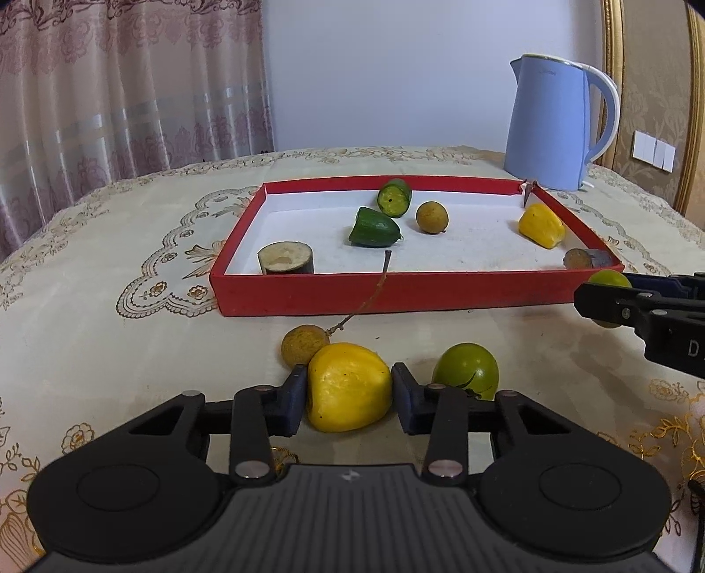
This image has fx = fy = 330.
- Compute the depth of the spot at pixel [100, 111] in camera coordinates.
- 23.2 in
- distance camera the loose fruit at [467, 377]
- 5.4 in
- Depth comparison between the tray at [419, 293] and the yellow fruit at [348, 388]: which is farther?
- the tray
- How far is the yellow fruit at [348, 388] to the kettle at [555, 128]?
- 20.9 in
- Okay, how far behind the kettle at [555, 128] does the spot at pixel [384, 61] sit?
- 23.0 in
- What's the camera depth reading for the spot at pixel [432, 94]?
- 40.6 in
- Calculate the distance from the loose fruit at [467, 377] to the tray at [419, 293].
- 3.0 in
